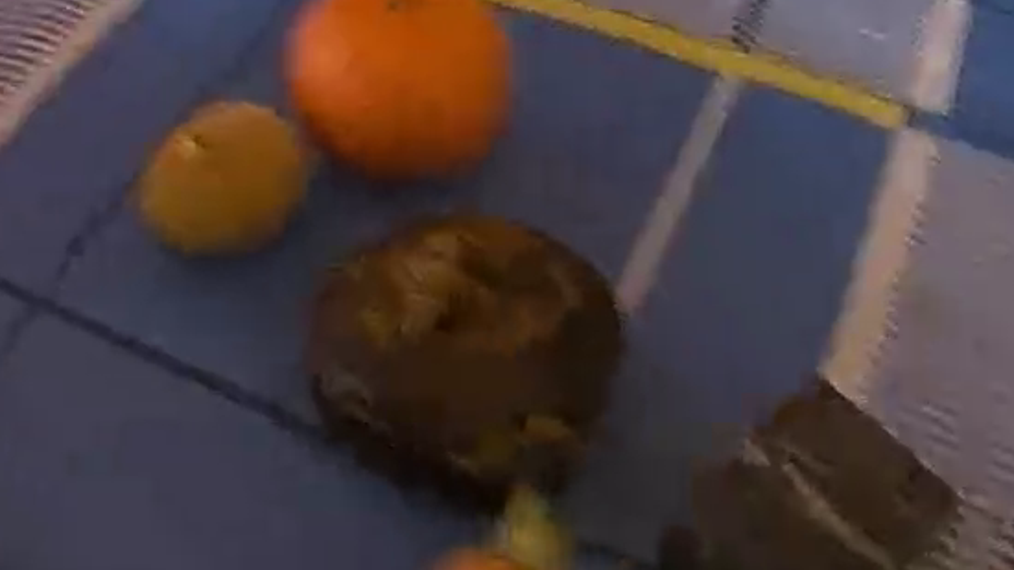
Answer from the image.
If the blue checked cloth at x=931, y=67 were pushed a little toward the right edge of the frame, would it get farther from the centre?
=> yes
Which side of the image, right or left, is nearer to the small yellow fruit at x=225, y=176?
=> left
